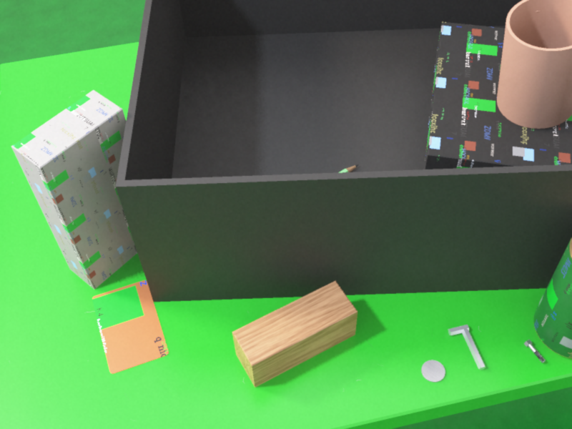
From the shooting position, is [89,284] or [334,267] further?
[89,284]

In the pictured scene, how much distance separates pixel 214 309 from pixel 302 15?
41.8cm

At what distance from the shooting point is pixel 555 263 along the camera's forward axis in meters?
0.640

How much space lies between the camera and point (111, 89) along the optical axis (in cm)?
86.1

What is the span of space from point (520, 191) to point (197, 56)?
0.480 m

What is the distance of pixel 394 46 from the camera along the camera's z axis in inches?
35.20

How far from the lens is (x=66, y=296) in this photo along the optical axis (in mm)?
681

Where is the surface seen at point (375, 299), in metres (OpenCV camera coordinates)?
(0.085, 0.081, 0.670)

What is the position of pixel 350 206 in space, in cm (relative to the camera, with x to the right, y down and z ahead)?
(5.2, -0.7, 56.7)

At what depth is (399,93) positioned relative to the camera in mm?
840

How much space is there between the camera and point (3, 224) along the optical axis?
0.737 m

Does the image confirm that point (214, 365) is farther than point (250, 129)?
No

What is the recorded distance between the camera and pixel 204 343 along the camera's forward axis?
64.7 cm

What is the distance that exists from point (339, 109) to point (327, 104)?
16 millimetres

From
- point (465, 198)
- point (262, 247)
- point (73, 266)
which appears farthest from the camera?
point (73, 266)

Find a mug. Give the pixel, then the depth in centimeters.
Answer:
(535,69), 66.9 centimeters

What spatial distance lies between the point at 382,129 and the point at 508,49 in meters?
0.172

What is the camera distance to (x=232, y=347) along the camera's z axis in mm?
644

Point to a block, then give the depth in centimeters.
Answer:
[294, 333], 60.2 centimeters
